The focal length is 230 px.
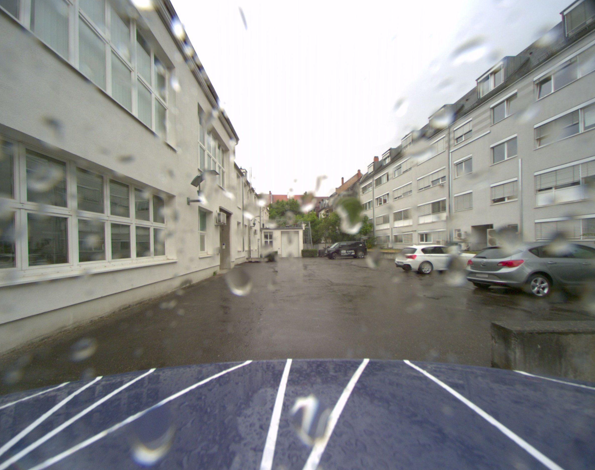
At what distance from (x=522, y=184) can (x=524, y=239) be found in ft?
12.0

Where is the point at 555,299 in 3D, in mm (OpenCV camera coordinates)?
(7319, 1832, 6658)

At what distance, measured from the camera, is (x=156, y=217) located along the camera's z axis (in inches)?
291

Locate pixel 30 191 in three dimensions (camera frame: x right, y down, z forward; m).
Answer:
(-6.30, -1.02, 5.20)

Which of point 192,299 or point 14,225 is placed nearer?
point 14,225

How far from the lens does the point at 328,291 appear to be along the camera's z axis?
820 centimetres

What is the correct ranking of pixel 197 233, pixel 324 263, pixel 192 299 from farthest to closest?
pixel 324 263 → pixel 197 233 → pixel 192 299

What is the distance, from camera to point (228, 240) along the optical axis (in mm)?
14020

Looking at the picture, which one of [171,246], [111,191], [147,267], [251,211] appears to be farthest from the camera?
[251,211]

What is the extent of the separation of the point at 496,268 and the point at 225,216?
12.0 m

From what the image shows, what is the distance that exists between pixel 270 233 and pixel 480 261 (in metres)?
26.2

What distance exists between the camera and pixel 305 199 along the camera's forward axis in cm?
7903

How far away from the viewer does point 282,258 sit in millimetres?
27080

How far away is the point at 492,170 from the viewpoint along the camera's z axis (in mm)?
18338

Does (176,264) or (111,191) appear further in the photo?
(176,264)

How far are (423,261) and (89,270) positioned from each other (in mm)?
12405

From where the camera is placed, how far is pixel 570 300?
633cm

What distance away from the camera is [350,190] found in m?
48.9

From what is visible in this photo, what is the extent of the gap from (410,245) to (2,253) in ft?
102

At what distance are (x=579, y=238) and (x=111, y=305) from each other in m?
21.6

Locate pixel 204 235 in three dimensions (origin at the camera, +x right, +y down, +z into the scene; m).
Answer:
(-4.40, 0.02, 10.63)

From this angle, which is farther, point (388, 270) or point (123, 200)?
point (388, 270)

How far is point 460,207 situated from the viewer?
838 inches
